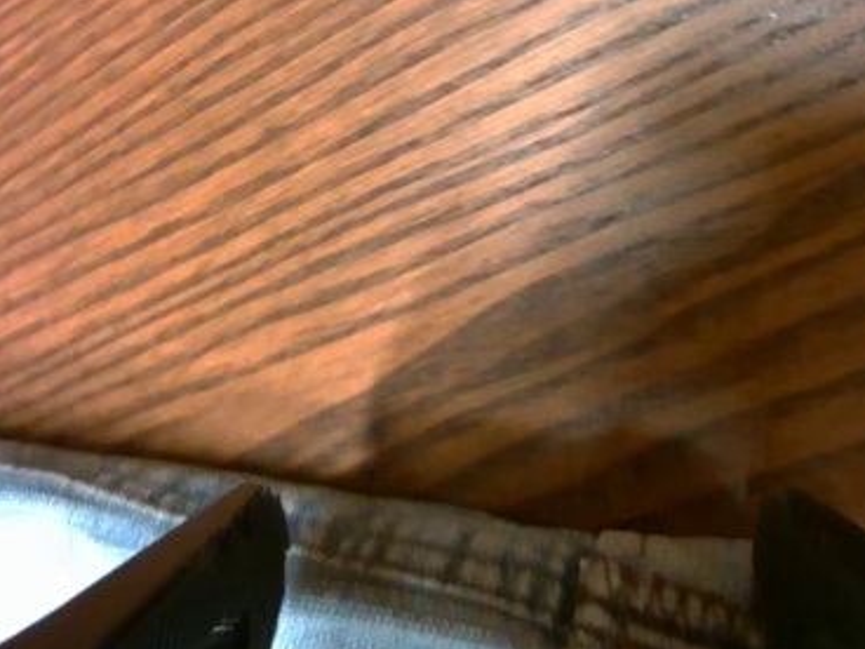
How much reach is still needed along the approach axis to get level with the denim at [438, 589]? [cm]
0.8 centimeters.

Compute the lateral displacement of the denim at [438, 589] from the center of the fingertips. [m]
Just about 0.011 meters left.

